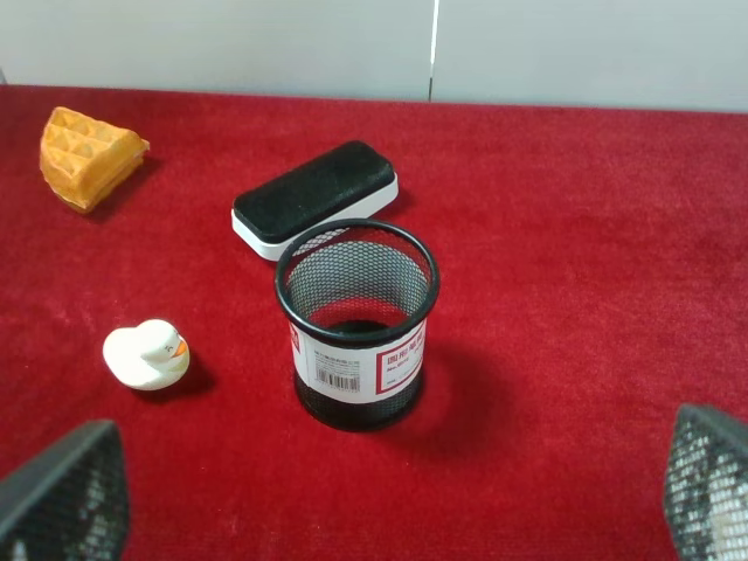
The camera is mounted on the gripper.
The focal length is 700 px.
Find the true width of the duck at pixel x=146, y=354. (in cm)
roughly 4.9cm
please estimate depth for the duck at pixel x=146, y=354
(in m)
About 0.423m from the camera.
